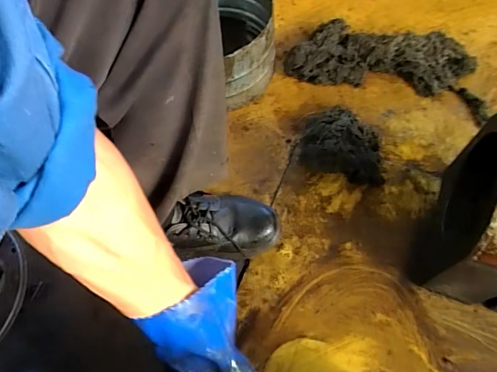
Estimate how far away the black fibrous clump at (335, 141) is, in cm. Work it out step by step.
Edge pixels: (299, 145), (380, 145)
Actual span ~ 14.8 cm
Apparent span = 380 - 299 = 81 px
Focal length ~ 390 px
Depth = focal length * actual span / apparent span = 390 * 14.8 / 81 = 71.3 cm
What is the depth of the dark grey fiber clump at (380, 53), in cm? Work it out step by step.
Edge pixels: (291, 47), (475, 68)
Actual span ~ 38.5 cm
Apparent span = sqrt((475 - 291)**2 + (68 - 47)**2) = 185 px
Depth = focal length * actual span / apparent span = 390 * 38.5 / 185 = 81.2 cm
